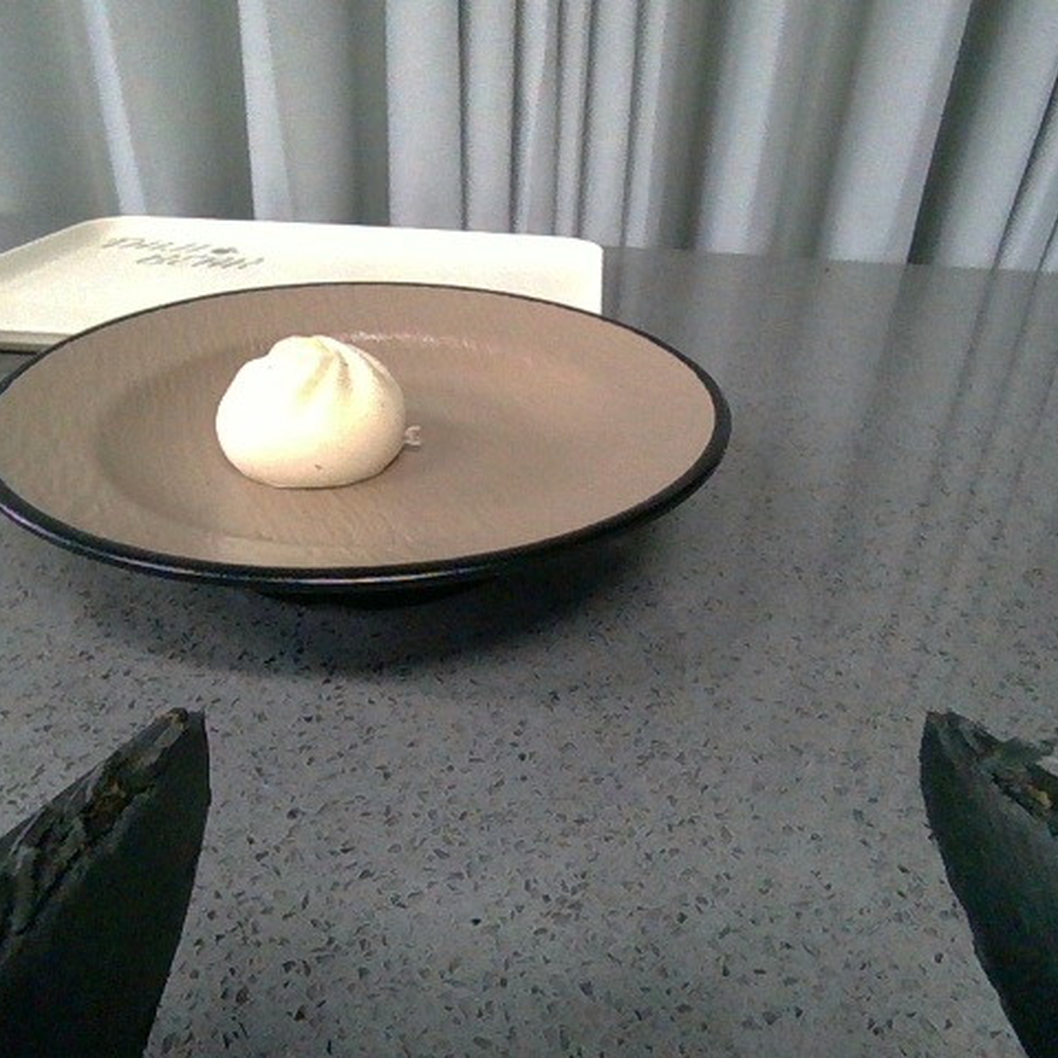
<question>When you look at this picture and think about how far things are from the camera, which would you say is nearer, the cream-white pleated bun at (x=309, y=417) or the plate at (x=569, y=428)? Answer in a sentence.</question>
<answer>Out of the cream-white pleated bun at (x=309, y=417) and the plate at (x=569, y=428), closest to the camera is the cream-white pleated bun.</answer>
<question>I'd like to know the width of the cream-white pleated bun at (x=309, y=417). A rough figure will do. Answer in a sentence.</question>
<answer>A grasp on the cream-white pleated bun at (x=309, y=417) requires a jaw opening of about 6 cm.</answer>
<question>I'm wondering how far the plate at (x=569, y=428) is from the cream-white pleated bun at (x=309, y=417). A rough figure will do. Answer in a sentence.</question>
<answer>The Euclidean distance from the cream-white pleated bun at (x=309, y=417) to the plate at (x=569, y=428) measures 9 cm.</answer>
